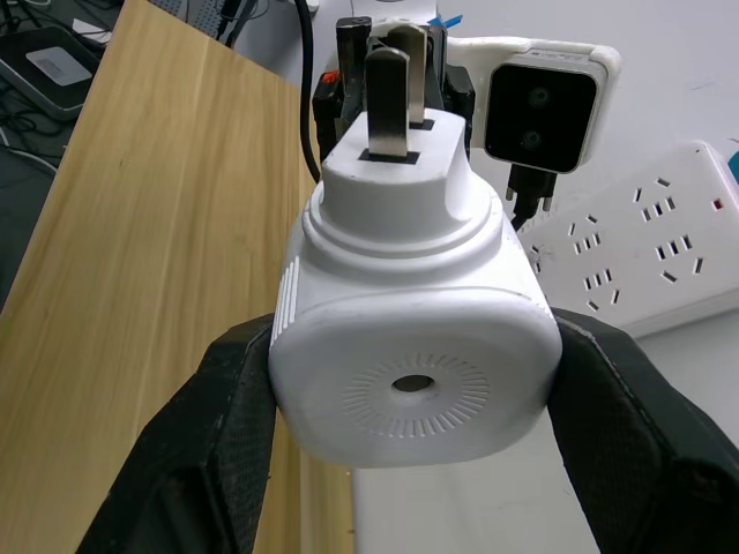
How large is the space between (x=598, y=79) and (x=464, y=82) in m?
0.054

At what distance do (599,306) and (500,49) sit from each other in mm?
155

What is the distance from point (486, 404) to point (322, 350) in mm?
37

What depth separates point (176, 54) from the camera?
1.784ft

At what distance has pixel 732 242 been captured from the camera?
21.8 centimetres

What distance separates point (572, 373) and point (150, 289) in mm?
363

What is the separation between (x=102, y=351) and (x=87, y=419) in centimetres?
4.9

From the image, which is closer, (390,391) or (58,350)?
(390,391)

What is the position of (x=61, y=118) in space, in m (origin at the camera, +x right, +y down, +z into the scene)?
(-0.713, -0.358, 1.024)

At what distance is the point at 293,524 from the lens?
0.359 meters

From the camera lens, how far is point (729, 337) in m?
0.230

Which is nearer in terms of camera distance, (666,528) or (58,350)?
(666,528)

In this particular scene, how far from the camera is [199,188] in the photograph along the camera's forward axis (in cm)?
45.9

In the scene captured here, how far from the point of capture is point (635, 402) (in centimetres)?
6.4

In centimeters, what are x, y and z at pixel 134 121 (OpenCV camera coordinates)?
(-23.9, -15.4, 45.1)

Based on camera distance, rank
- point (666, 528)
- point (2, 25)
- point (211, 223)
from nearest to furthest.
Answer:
point (666, 528) → point (211, 223) → point (2, 25)

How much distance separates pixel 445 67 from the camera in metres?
0.180

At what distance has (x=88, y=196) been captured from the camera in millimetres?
378

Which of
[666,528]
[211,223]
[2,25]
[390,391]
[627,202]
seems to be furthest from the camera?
[2,25]

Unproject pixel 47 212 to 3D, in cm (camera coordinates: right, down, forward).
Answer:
(-25.4, -4.8, 35.0)

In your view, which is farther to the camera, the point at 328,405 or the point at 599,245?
the point at 599,245

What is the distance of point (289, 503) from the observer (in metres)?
0.365

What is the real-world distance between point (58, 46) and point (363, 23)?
1268 millimetres
